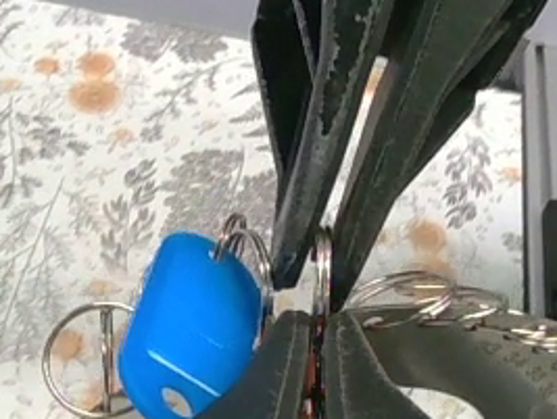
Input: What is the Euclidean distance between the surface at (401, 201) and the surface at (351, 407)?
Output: 20.3 in.
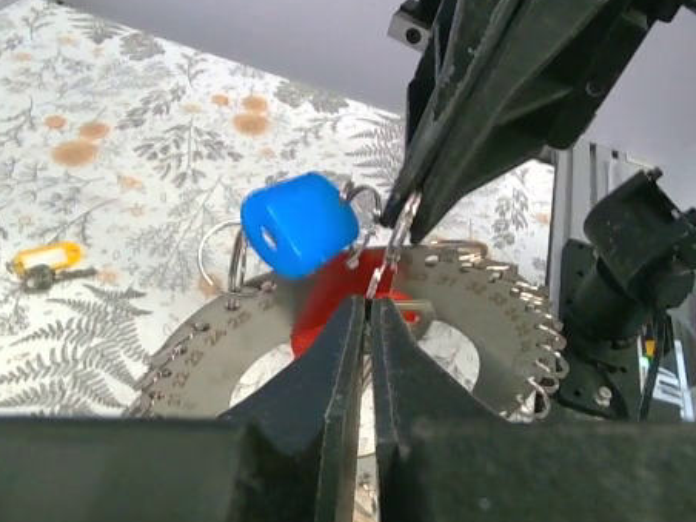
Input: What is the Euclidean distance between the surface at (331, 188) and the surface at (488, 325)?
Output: 2.5 in.
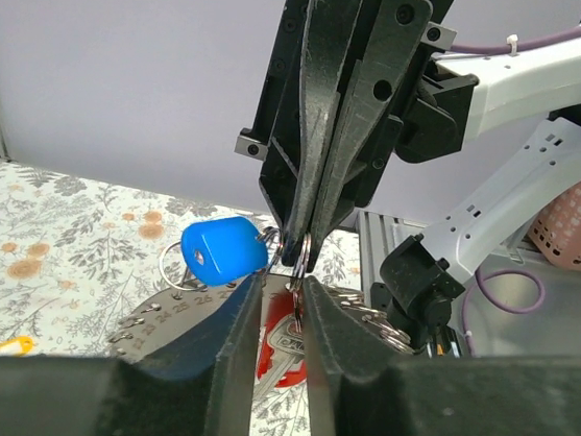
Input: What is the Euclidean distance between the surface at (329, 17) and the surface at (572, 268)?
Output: 31.2 in.
